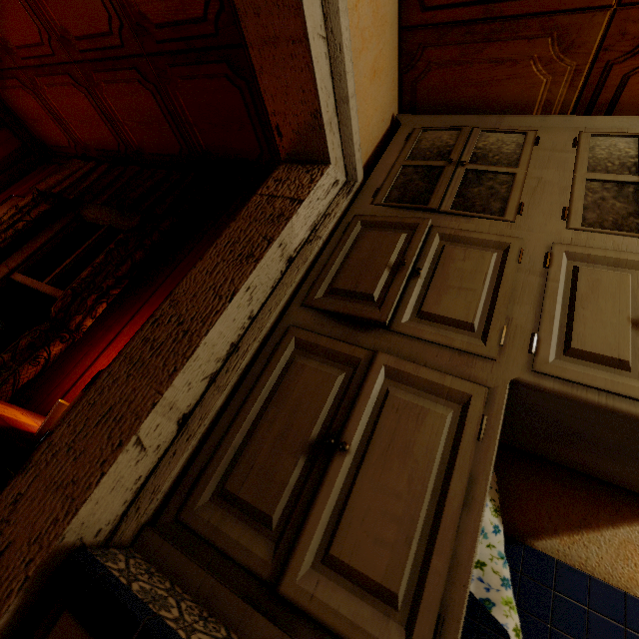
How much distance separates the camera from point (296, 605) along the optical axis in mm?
631

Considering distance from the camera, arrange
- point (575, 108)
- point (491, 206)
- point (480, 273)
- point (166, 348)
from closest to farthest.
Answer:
point (166, 348)
point (480, 273)
point (491, 206)
point (575, 108)

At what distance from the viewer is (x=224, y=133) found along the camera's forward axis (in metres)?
2.37

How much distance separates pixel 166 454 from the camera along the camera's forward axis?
84 centimetres

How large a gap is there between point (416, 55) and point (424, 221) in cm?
96

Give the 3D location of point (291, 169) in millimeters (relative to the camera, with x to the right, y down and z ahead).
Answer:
(-112, -592, 1260)

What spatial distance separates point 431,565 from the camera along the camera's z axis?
633 millimetres

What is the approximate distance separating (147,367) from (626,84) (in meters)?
2.04

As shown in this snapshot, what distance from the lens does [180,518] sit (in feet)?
2.54

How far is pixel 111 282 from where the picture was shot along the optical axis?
75.5 inches

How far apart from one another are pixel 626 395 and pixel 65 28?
3.66m

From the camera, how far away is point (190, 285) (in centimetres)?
99

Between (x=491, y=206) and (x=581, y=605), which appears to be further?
(x=491, y=206)

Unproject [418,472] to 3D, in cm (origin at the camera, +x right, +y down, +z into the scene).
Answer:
(22, 35, 72)

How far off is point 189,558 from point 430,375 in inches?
28.2

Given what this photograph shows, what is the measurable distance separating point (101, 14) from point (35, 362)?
2.21m

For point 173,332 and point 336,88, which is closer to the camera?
point 173,332

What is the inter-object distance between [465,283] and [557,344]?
292mm

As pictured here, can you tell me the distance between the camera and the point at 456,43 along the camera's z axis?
4.60 feet

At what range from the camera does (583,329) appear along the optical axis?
84cm

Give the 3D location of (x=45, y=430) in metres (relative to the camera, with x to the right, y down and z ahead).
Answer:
(-1.01, 0.41, 1.18)

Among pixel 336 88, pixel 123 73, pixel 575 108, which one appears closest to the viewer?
pixel 336 88

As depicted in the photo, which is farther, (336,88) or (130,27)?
(130,27)
